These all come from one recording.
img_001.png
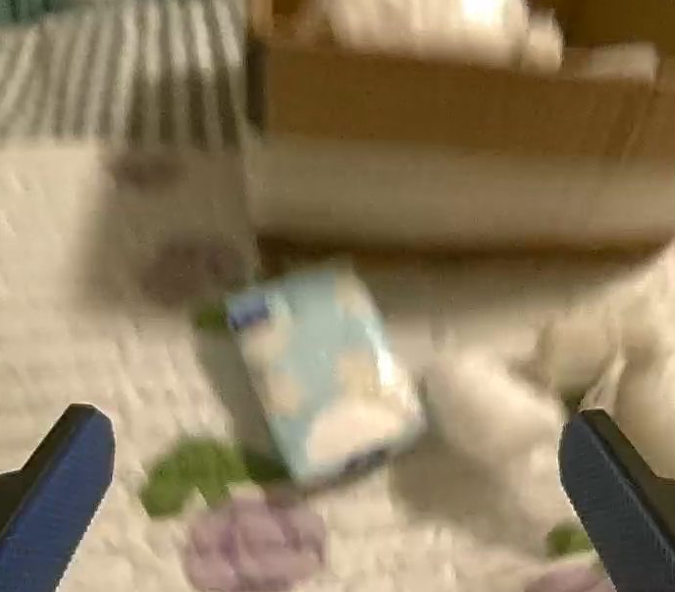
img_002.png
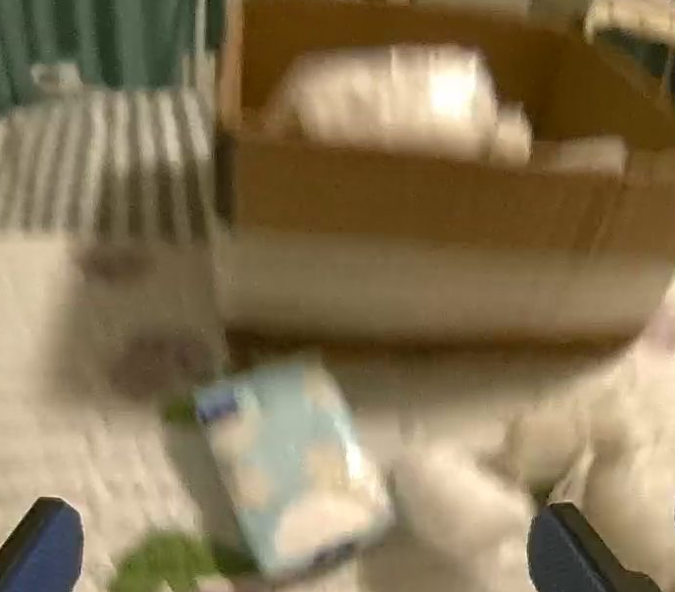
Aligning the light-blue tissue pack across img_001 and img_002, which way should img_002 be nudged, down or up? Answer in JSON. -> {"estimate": "up"}
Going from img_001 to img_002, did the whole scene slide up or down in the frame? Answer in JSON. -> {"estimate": "down"}
